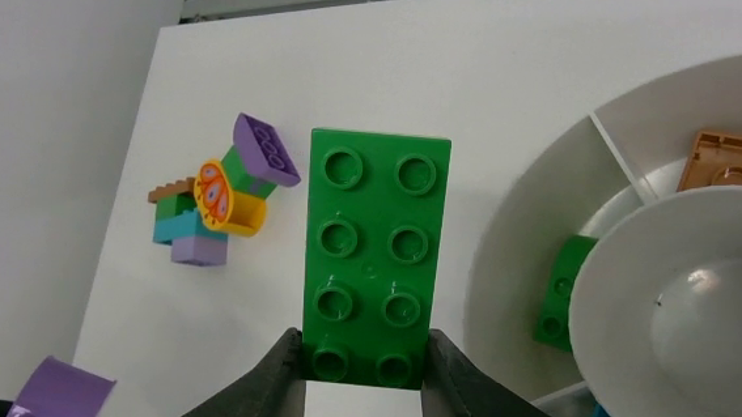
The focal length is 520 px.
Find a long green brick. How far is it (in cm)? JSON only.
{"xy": [378, 186], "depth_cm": 12.1}
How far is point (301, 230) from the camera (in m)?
0.369
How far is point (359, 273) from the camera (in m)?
0.126
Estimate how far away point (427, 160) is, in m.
0.117
